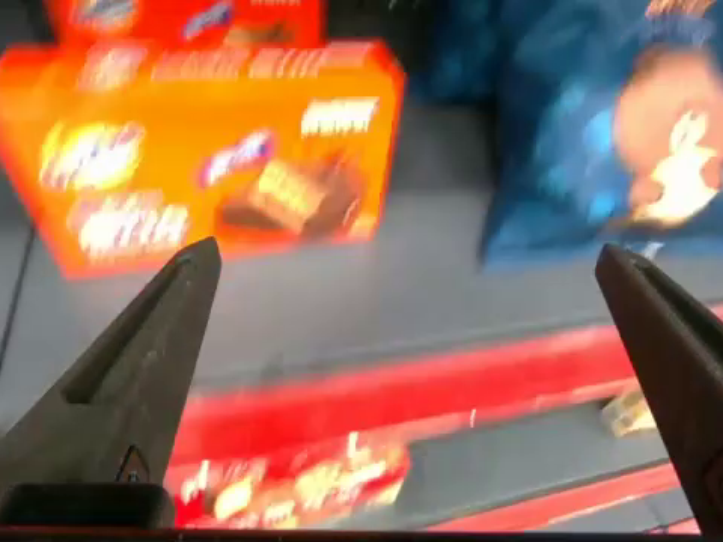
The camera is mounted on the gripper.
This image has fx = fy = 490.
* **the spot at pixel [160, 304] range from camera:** 9.8 centimeters
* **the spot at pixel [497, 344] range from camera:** 27.5 centimeters
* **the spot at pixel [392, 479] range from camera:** 56.4 centimeters
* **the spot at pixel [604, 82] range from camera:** 27.4 centimeters
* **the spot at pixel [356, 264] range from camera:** 30.1 centimeters
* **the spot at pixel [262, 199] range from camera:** 27.6 centimeters
